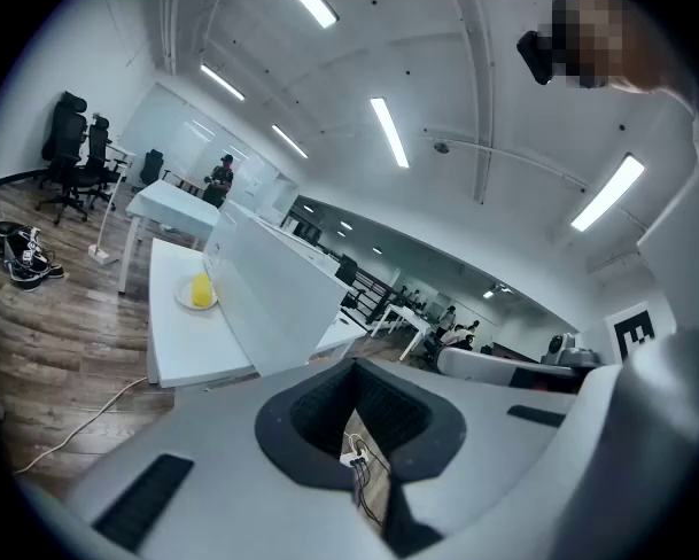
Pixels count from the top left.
further back: the point at (342, 261) or the point at (258, 169) - The point at (258, 169).
the point at (419, 207) camera distance - 330 cm.
the point at (227, 301) ↔ the point at (342, 261) distance - 214 cm.
distance between the point at (318, 217) and the point at (258, 169) - 237 cm.
